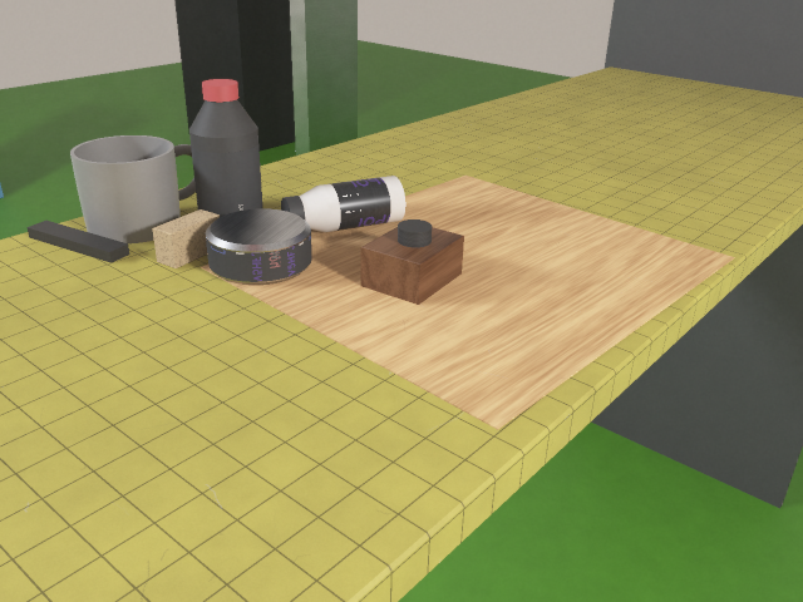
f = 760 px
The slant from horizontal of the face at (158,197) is 88°.
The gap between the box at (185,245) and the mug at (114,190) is 3.6 centimeters.
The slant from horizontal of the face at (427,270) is 90°.
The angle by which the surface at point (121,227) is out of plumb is 3°.
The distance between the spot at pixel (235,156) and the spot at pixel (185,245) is 9.1 centimeters.
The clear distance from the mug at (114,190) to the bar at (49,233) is 0.6 centimeters.
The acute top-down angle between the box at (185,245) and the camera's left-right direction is 57°.
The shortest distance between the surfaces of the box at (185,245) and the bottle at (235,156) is 1.5 centimeters.
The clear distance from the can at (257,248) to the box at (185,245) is 0.9 centimeters.
